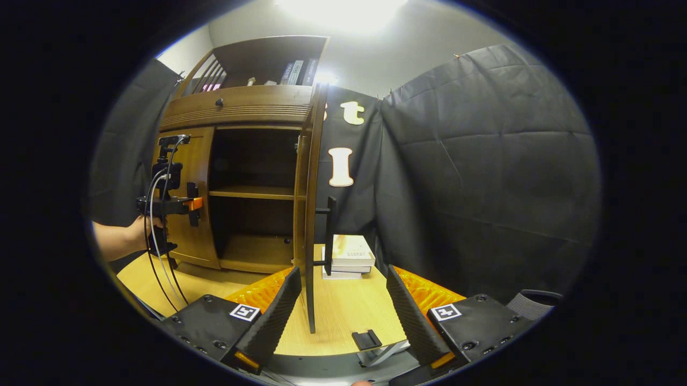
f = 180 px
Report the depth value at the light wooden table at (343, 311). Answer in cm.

44.4 centimetres

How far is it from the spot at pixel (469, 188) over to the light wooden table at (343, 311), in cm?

66.7 centimetres

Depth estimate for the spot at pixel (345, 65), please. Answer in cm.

118.3 centimetres

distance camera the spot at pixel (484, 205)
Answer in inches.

18.6 inches

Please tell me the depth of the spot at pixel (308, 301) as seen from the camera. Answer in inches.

8.8 inches

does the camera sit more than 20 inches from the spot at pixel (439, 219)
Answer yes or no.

Yes

